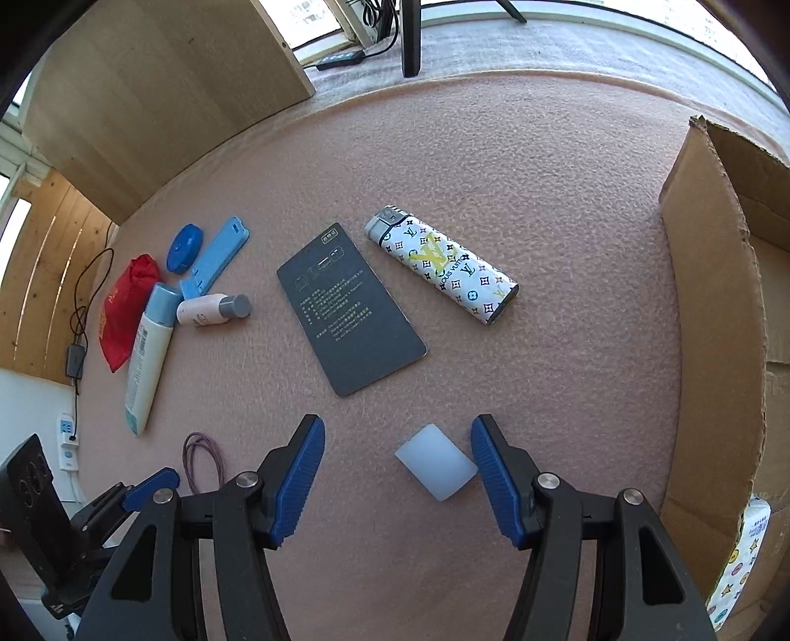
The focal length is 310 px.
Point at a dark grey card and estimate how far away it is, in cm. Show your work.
Location: (350, 307)
Edge pixels: (307, 339), (384, 286)
Size in the image = √((384 - 307)² + (339 - 286)²) = 93 px
Physical size ≈ 5.0 cm
Depth = focal length × physical size / size in the image = 310 × 5.0 / 93 = 16.7 cm
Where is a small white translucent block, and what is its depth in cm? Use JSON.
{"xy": [436, 461], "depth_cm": 11.5}
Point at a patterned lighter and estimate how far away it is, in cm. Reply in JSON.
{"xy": [442, 263], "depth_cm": 13.2}
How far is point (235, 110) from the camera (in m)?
0.241
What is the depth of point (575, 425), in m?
0.108
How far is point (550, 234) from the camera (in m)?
0.127
